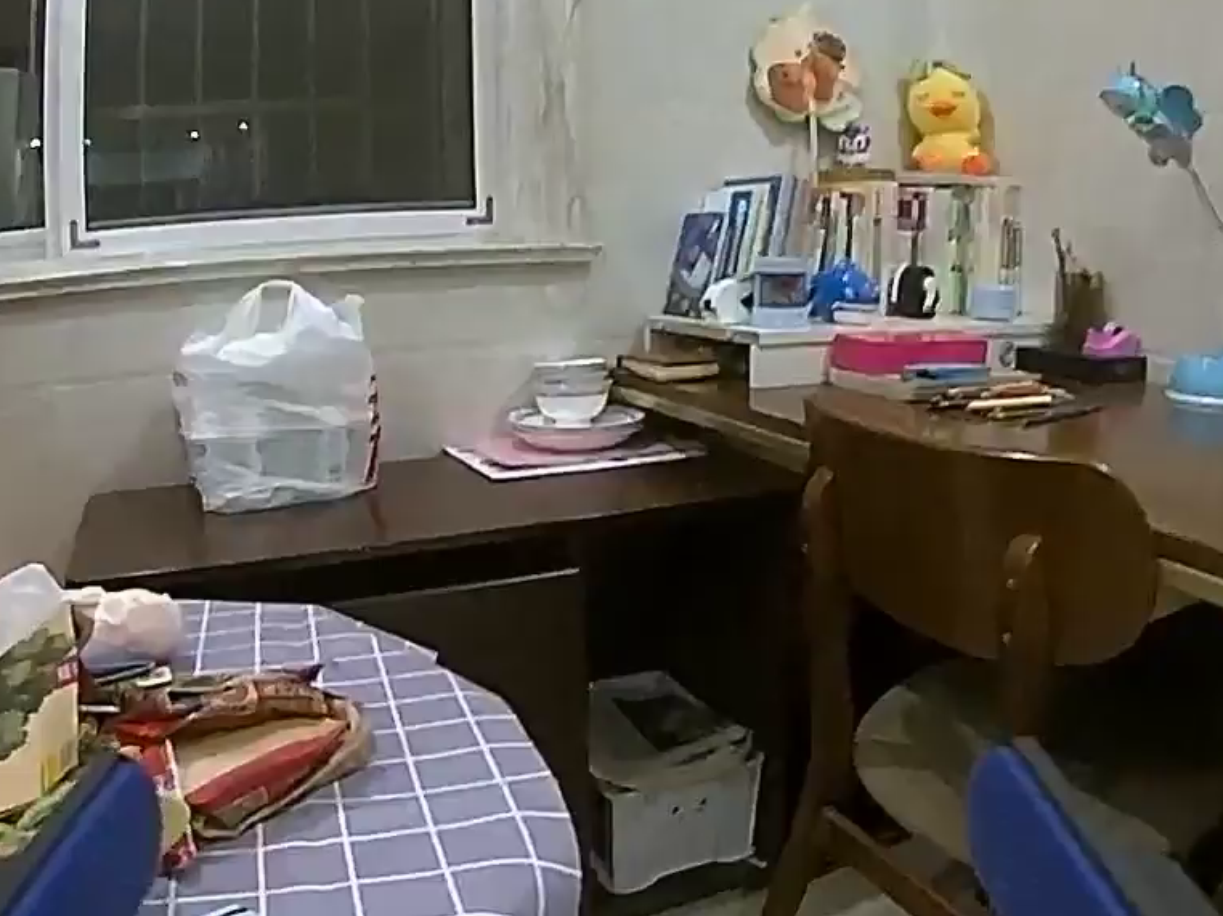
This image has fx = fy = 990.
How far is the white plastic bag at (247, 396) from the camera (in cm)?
126.4
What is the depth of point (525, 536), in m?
1.125
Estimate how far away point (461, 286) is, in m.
1.474
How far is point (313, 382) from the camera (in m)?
1.193
